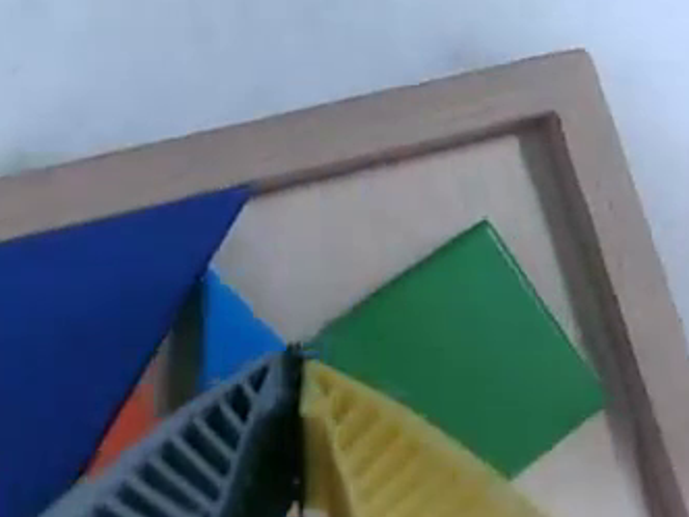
(1) Give me the depth of the large blue triangle near (61, 320).
Options: 33 mm | 68 mm | 140 mm | 286 mm
Solution: 140 mm
(2) How far off is the wooden tray near (312, 131) from whoever took this picture?
Options: 151 mm | 74 mm
Solution: 151 mm
(3) More than 110 mm between the camera and pixel (223, 135)?
Options: Yes | No
Solution: Yes
